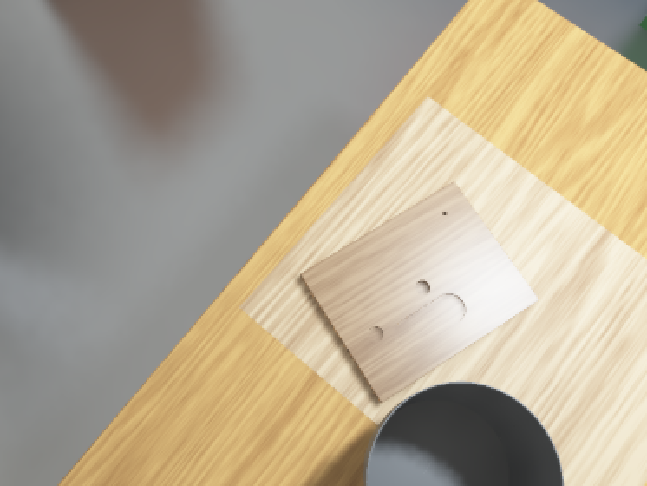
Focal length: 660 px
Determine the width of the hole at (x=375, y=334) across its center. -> approximately 16 mm
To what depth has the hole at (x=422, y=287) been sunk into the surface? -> approximately 9 mm
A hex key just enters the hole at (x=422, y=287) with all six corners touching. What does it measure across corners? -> approximately 15 mm
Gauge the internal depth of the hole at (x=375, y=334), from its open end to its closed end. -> approximately 5 mm
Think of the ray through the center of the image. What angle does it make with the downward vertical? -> approximately 17 degrees
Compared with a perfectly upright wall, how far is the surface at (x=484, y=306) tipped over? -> approximately 90 degrees
